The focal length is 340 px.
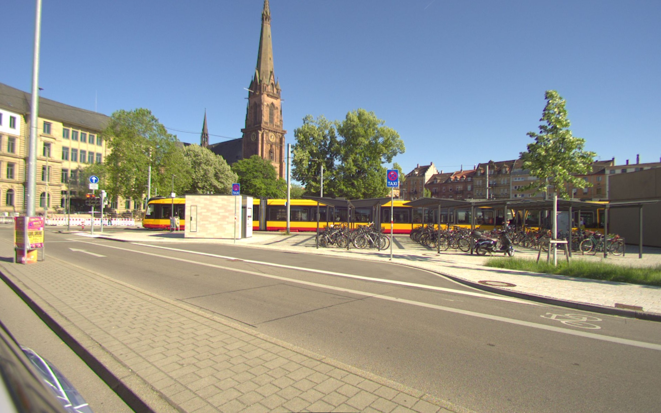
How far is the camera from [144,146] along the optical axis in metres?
61.8

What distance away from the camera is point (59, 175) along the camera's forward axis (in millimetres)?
67214

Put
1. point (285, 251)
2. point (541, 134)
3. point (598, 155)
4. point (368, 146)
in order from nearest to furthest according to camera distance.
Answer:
1. point (598, 155)
2. point (541, 134)
3. point (285, 251)
4. point (368, 146)

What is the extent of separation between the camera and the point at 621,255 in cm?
1627

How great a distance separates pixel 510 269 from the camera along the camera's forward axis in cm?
1091

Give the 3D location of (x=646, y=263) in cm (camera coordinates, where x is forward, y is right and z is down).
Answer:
(1376, 1284, 227)

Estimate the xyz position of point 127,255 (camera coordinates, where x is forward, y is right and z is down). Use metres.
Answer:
(13.44, -7.76, 1.90)

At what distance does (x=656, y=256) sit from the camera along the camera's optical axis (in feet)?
51.9

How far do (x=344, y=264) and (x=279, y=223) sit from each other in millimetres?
22802

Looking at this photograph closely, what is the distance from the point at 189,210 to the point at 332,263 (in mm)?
14339

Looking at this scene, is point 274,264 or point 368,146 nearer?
point 274,264

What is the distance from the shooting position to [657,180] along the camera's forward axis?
20180mm

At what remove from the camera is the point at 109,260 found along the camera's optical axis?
11.4 m

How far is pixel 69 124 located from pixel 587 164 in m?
84.1

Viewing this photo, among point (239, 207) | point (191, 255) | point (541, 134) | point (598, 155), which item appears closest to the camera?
point (598, 155)

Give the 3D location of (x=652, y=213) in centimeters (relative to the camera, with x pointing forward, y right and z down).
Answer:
(2036, 1940, 49)

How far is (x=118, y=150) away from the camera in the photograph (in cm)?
6509

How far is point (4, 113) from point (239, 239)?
2566 inches

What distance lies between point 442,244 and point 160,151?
5759cm

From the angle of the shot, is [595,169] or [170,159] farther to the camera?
[170,159]

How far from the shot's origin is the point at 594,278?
922cm

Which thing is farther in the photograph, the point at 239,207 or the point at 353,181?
the point at 353,181

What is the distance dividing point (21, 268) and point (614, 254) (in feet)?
74.6
